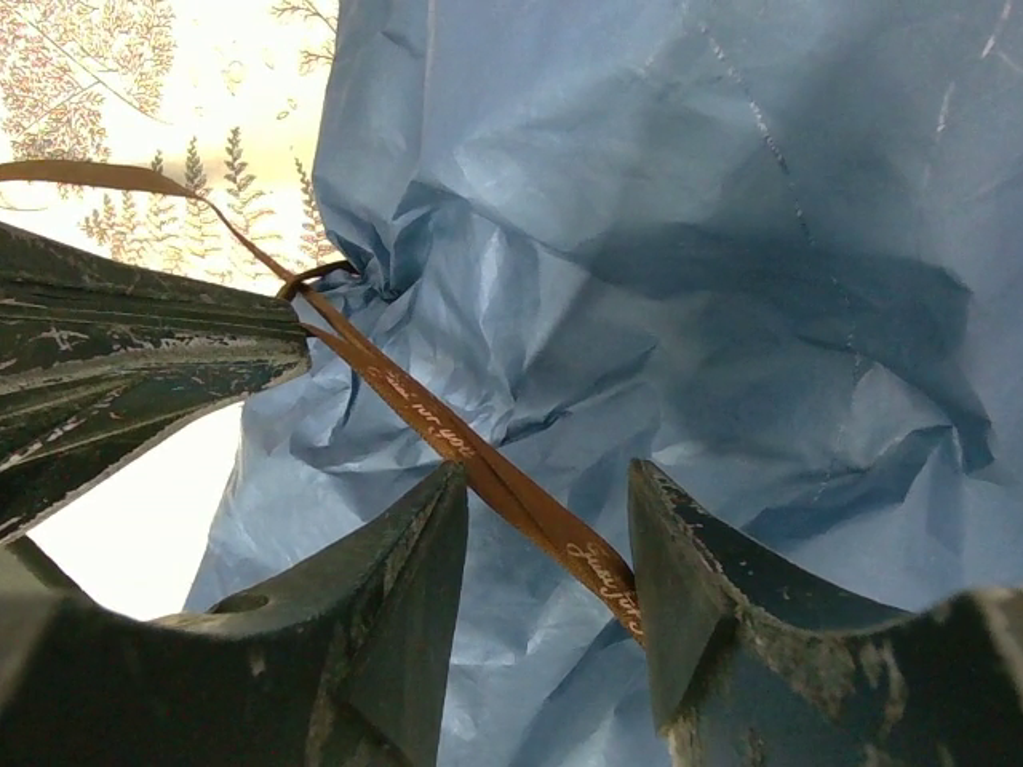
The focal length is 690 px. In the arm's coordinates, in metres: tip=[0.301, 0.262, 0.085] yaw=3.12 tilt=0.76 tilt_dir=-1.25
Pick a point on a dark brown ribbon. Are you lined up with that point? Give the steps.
Dark brown ribbon: pixel (424, 416)
Going straight down, the gripper lands at: (564, 460)
Offset right in the picture ≈ -0.028 m
Offset up in the picture ≈ 0.011 m
Picture right, in the arm's axes = (cos(yaw), sin(yaw)) = (cos(3.12), sin(3.12)) = (-1.000, 0.022)
Picture up, in the arm's axes = (-sin(yaw), cos(yaw)) = (-0.022, -1.000)
Move = offset right × picture right + offset up × picture up = -0.028 × (-1.000, 0.022) + 0.011 × (-0.022, -1.000) = (0.028, -0.012) m
Goal = tip + move = (0.301, 0.262) + (0.028, -0.012) = (0.329, 0.250) m
Length of the move = √(0.028² + (-0.012)²) = 0.030 m
Lined up (within 0.02 m)? 0.030 ≥ 0.02, so no
